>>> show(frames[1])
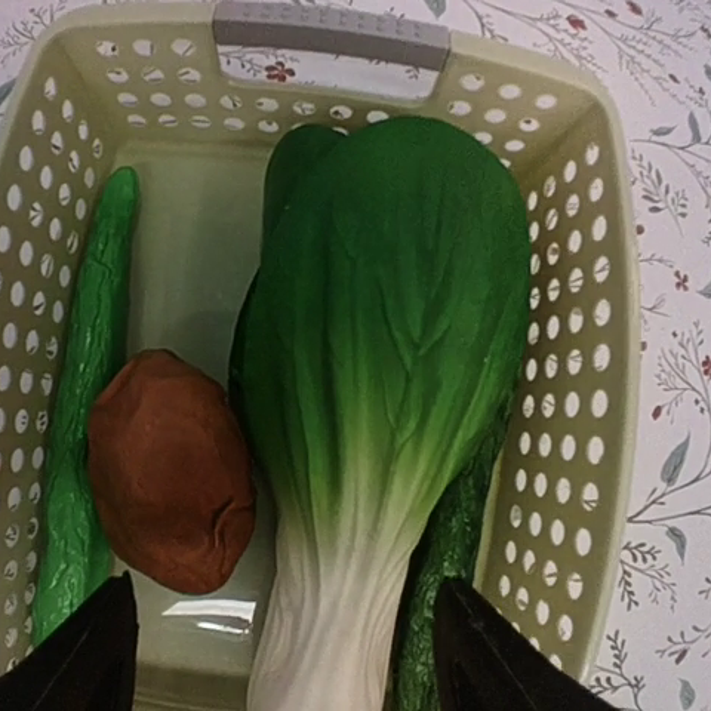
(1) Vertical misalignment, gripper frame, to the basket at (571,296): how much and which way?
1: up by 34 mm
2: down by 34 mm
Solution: 1
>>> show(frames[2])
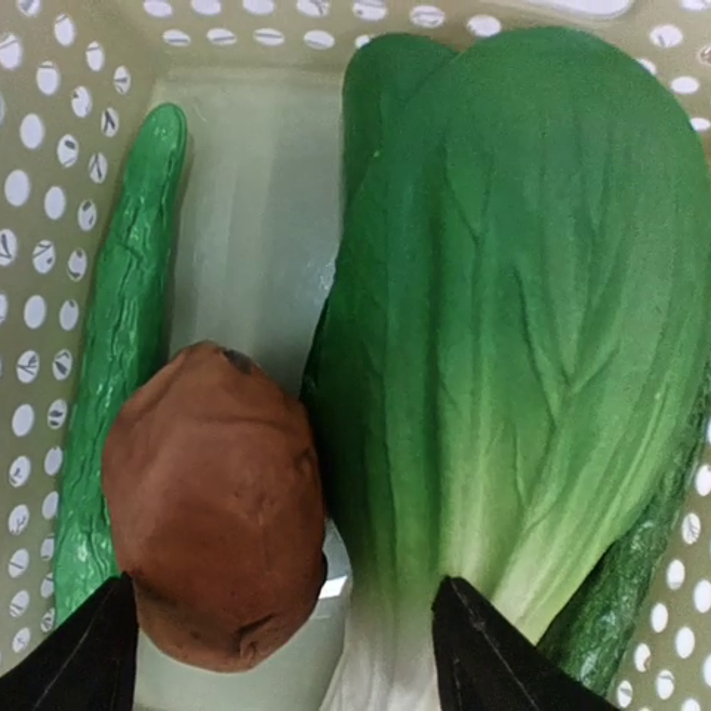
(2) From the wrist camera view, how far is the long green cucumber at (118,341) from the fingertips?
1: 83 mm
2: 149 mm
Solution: 1
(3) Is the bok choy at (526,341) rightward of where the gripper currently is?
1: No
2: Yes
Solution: 2
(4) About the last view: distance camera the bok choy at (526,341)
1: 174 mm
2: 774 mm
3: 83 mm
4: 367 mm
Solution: 3
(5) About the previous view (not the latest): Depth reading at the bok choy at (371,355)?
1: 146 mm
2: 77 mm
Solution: 1
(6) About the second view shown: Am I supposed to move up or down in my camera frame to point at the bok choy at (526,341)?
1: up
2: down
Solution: 1
